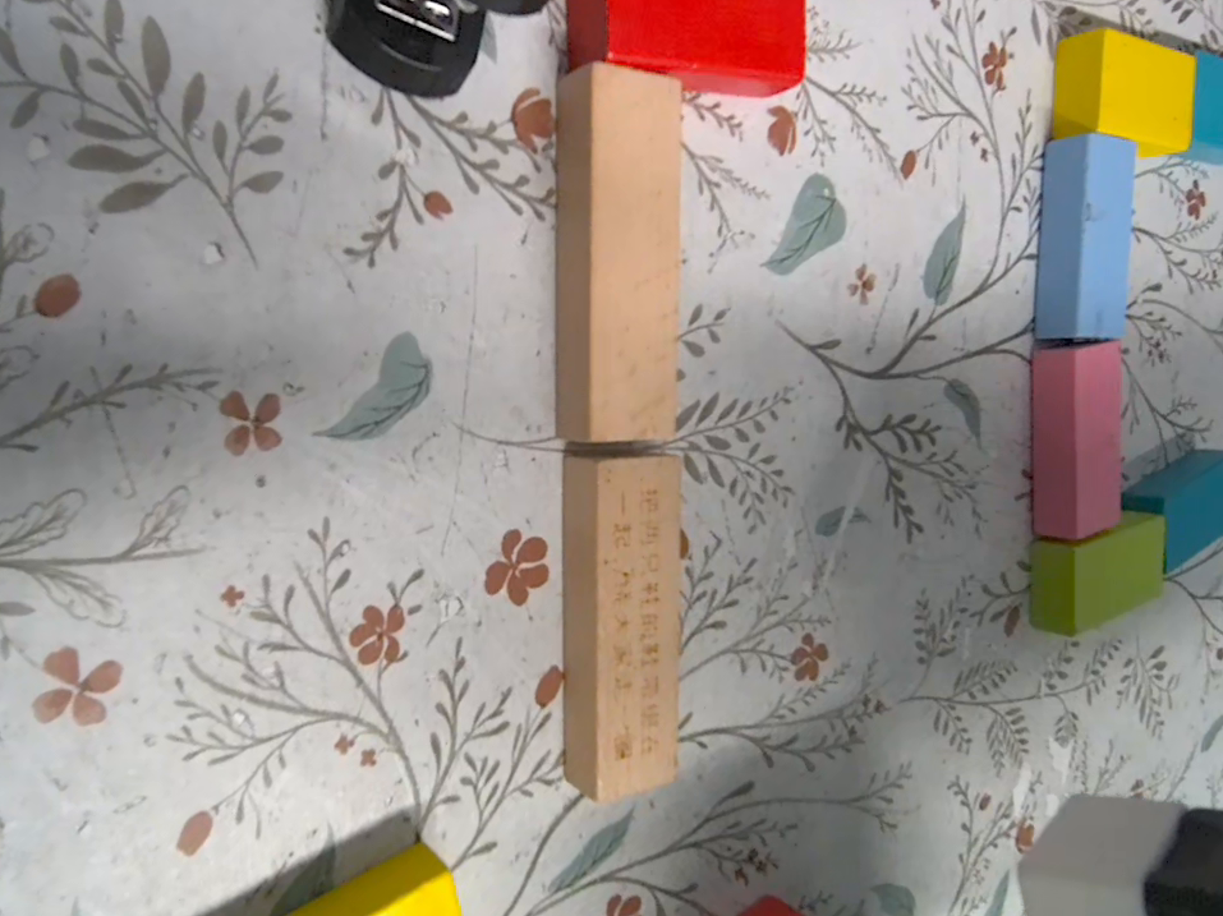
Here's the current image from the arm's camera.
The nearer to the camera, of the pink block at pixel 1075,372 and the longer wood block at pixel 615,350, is the longer wood block.
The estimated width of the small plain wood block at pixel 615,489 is 1.1 in.
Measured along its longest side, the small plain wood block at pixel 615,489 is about 2.9 in.
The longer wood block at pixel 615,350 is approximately 1.1 in in width.
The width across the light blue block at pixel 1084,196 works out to 1.2 in.
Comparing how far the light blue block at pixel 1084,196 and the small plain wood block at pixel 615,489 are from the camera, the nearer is the small plain wood block.
